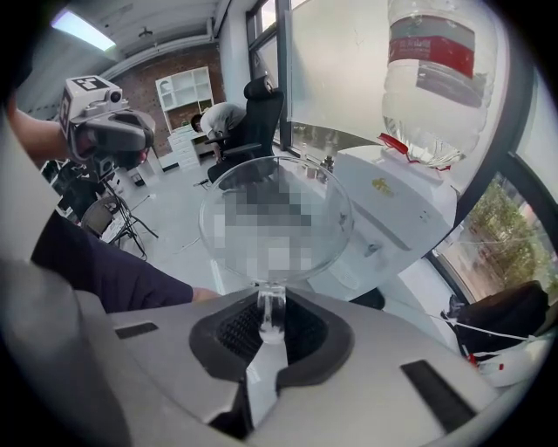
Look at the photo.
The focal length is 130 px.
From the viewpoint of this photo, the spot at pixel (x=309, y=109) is 102.6 centimeters away.
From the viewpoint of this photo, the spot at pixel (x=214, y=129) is 115.4 centimeters away.
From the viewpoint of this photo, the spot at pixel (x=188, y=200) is 157.8 centimeters away.
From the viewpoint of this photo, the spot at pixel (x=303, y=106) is 106.1 centimeters away.
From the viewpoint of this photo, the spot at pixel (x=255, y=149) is 77.8 centimeters away.
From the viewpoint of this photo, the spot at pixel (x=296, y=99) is 108.7 centimeters away.
